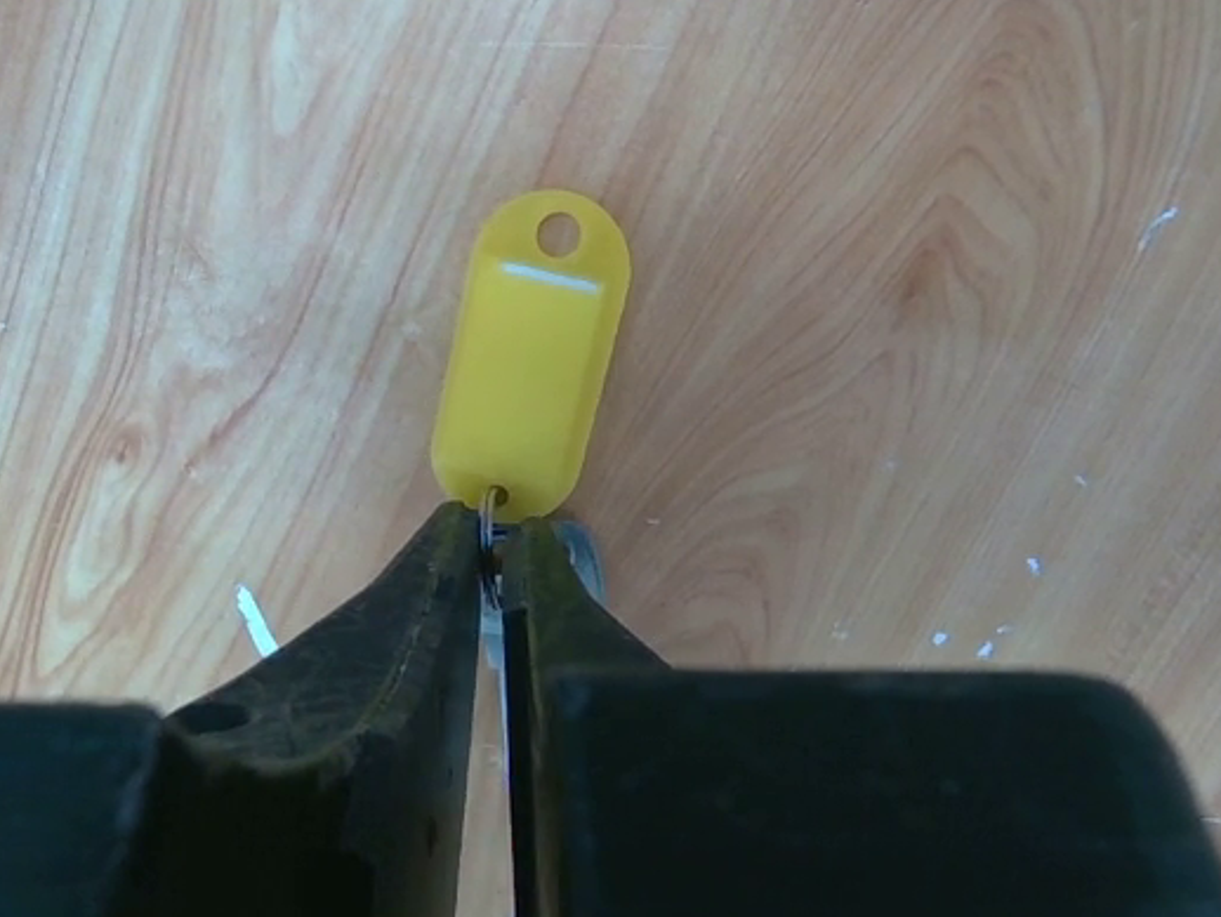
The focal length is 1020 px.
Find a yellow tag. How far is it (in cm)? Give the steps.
Location: (543, 300)
Edge pixels: (456, 338), (603, 370)
Size in pixels = √((603 - 456)² + (370 - 338)²) = 150 px
True size ≈ 2.1 cm
Depth = focal length × true size / size in pixels = 1020 × 2.1 / 150 = 14.3 cm
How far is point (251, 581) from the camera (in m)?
0.158
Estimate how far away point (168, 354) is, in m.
0.147
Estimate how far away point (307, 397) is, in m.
0.149
